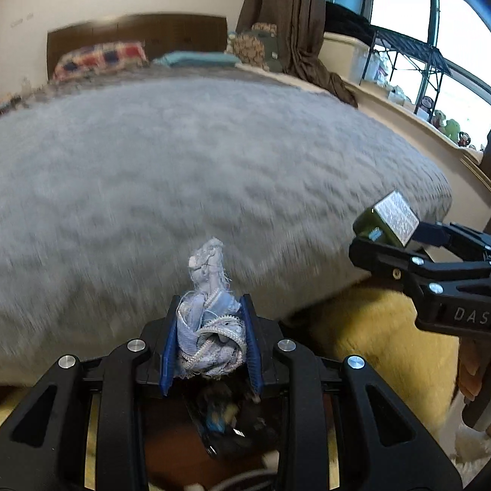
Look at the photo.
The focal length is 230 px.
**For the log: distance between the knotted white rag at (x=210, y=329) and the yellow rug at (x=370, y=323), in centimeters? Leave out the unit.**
42.4

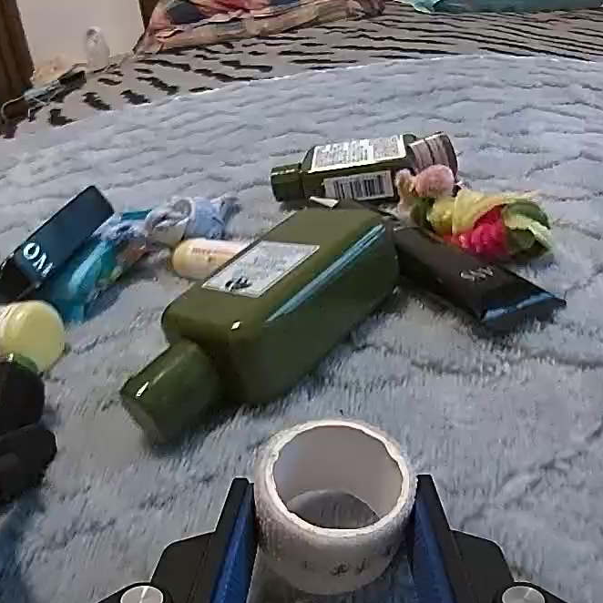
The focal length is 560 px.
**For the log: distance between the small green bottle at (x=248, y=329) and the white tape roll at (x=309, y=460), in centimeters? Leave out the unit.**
5.0

